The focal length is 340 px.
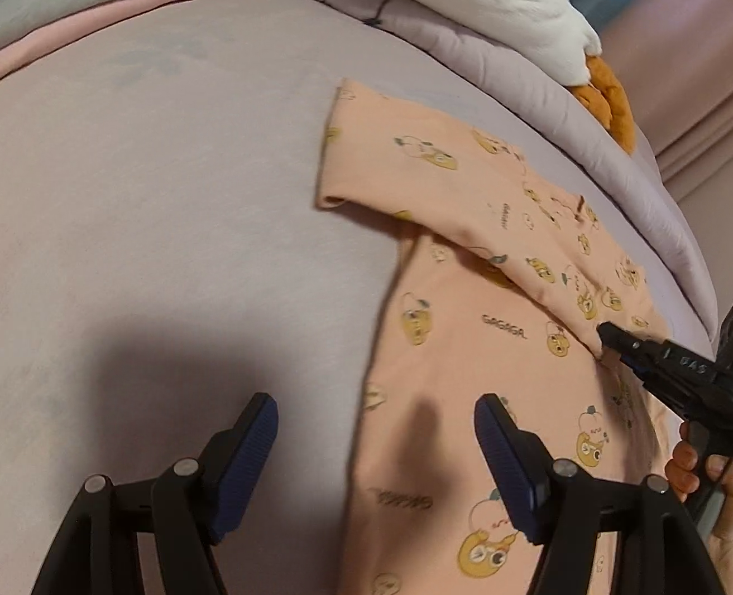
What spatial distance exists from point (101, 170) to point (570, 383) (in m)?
0.279

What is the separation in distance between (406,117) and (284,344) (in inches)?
7.46

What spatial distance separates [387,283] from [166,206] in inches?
4.02

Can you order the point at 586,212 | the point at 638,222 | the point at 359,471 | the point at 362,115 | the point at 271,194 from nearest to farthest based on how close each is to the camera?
1. the point at 359,471
2. the point at 271,194
3. the point at 362,115
4. the point at 586,212
5. the point at 638,222

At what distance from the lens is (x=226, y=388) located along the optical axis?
0.104 m

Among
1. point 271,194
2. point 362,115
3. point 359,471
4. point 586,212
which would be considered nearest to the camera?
point 359,471

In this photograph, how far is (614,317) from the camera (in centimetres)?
24.0

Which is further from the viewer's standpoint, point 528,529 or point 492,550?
point 492,550

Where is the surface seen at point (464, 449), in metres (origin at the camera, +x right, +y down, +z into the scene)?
(0.041, 0.064, 0.130)

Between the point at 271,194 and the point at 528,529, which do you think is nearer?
the point at 528,529

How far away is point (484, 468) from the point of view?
0.130 m

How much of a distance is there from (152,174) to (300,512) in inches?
5.85

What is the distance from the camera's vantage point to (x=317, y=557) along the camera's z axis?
89 mm

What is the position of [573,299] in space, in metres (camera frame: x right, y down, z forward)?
(0.146, 0.000, 0.211)

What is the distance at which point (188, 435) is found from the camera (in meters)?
0.092

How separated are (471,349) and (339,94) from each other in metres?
0.187

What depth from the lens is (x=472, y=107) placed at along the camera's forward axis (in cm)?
29.5

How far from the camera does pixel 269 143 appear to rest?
160mm

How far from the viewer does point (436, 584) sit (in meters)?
0.098

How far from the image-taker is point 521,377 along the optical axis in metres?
0.162

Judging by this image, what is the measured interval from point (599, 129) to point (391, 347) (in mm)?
465

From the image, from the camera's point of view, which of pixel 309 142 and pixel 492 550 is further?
pixel 309 142

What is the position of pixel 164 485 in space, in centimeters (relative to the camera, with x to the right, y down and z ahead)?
(-4.7, 4.3, 5.9)
